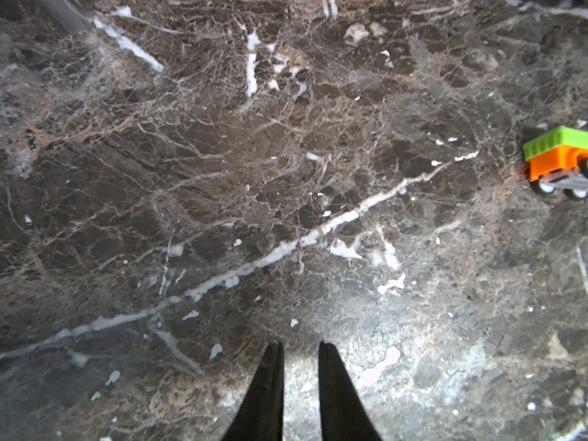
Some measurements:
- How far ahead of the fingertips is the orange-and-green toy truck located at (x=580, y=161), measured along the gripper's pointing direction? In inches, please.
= 2.8
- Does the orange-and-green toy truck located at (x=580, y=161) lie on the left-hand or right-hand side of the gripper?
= right
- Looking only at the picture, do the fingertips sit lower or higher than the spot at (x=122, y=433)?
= higher
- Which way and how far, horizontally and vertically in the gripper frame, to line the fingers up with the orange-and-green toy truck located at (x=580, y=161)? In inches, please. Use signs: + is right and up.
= [6.1, 2.0]
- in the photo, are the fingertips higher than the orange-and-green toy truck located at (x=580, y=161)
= no
